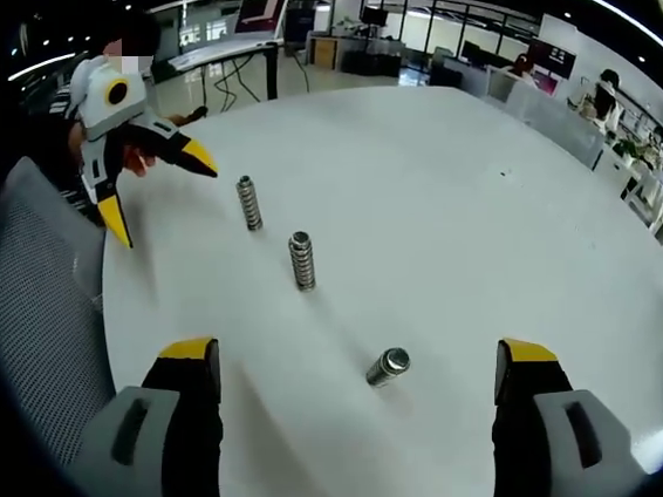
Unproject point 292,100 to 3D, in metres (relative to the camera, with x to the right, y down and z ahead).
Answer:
(-0.100, -0.354, 0.517)

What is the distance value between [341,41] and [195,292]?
4572 millimetres

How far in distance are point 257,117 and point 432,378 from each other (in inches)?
20.31

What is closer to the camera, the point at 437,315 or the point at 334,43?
the point at 437,315

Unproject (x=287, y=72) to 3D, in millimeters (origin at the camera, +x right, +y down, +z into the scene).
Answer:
(-747, -2765, 3163)

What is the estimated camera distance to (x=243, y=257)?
0.22 metres

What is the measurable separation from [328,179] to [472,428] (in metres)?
0.30

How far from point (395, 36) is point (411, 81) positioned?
1.63 meters

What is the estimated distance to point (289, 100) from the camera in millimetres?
516

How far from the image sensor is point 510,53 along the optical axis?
2.50 metres

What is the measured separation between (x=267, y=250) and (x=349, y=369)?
12.8cm

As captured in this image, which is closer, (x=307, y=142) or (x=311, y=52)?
(x=307, y=142)

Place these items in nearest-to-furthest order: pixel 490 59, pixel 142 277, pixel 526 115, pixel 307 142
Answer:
pixel 142 277 → pixel 307 142 → pixel 526 115 → pixel 490 59

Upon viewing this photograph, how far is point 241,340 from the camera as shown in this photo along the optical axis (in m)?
0.17

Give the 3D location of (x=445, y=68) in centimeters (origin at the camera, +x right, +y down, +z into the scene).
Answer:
(190.5, -307.0, 308.0)

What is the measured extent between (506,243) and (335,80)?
3788 millimetres

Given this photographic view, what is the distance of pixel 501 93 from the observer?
1548 millimetres

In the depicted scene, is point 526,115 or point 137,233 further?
point 526,115

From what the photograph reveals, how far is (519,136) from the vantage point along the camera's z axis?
51.7cm

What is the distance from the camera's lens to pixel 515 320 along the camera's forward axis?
175 mm

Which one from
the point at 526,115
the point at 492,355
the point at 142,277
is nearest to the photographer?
the point at 492,355

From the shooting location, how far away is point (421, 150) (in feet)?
1.21

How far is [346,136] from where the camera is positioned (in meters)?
0.39
